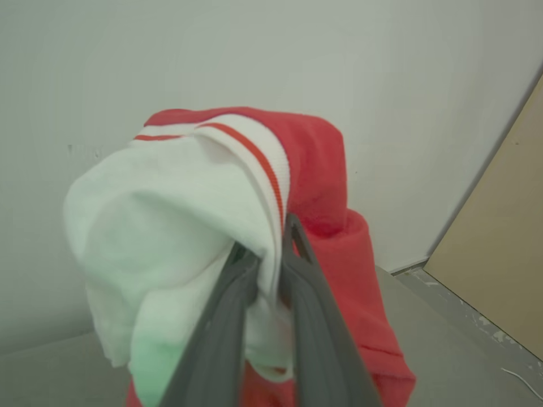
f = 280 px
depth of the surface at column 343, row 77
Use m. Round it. 0.57 meters.
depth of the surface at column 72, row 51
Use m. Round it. 0.34 meters.
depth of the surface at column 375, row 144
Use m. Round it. 0.70 meters.
